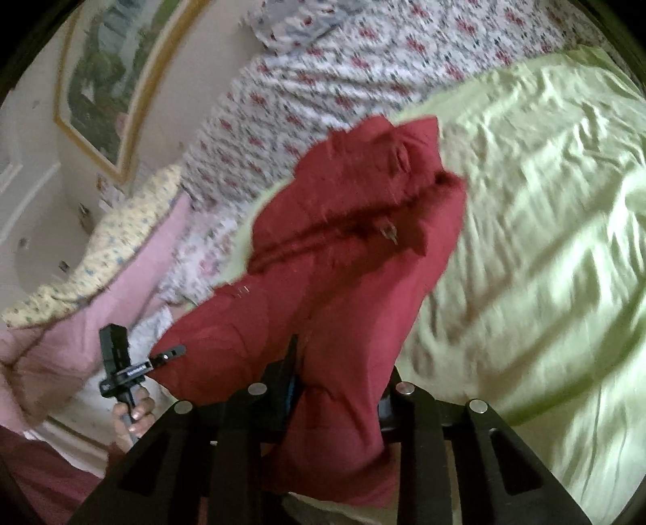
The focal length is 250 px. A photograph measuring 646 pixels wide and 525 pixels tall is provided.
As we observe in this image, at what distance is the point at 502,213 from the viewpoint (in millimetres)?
214

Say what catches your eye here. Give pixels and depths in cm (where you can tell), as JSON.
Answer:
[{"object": "green bedcover", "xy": [524, 242], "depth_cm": 17.6}, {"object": "jacket", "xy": [343, 262]}]

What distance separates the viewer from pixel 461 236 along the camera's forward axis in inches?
9.57

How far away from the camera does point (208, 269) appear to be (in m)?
0.780

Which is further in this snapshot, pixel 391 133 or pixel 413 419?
pixel 391 133

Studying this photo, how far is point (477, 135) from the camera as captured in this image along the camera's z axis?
1.004 ft

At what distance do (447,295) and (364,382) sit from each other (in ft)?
0.564

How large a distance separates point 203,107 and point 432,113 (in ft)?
3.027

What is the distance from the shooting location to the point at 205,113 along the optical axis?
0.810m

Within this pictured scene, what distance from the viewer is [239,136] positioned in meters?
0.637

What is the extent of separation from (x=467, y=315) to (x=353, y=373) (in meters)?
0.156

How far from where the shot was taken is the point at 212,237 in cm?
80.8

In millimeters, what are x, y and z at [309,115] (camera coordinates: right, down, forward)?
(-48, -424, 556)

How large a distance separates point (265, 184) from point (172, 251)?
42.1 cm

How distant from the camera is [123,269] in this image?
0.615 meters

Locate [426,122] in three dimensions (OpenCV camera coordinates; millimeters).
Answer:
(163, -253, 326)

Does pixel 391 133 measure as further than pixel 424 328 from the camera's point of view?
Yes

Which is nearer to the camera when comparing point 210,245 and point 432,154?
point 432,154
